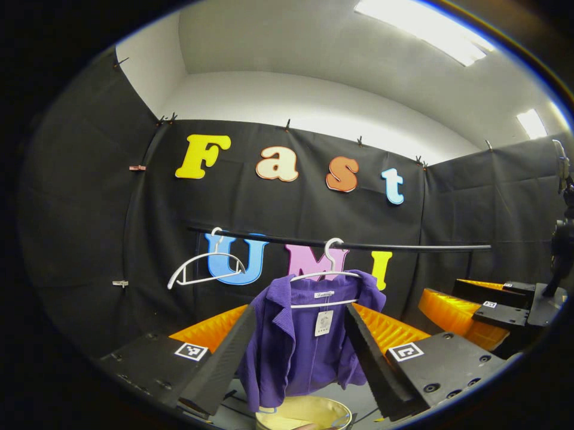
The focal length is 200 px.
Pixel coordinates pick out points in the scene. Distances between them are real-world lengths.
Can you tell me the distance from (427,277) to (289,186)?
1.150 metres

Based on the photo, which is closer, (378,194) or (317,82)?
(378,194)

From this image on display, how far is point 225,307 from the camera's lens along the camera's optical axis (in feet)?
2.971

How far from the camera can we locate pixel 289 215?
103.8 cm

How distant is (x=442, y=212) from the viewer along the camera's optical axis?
969 millimetres

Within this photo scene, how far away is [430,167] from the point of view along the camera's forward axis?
3.746ft

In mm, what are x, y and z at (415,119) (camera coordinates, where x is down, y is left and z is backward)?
(-1289, -1466, -1587)

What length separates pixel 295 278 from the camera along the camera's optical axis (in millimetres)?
414

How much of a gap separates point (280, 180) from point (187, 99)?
1669mm

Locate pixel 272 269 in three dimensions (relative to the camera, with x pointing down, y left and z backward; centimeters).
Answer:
(32.8, 8.1, -97.4)

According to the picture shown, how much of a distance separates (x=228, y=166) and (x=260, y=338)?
38.30 inches

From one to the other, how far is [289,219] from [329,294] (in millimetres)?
631

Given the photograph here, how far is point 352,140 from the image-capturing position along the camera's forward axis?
1205 millimetres

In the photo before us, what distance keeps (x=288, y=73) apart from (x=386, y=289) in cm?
252.8

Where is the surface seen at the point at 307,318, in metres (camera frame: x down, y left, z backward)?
(0.297, -0.048, -0.417)

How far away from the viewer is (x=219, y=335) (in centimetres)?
10.0

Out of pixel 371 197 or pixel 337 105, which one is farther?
pixel 337 105

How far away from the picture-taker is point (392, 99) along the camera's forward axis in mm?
1614

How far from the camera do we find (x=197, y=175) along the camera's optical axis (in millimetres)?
996

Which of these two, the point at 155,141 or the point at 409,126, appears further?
the point at 409,126

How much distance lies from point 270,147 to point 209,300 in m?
1.067
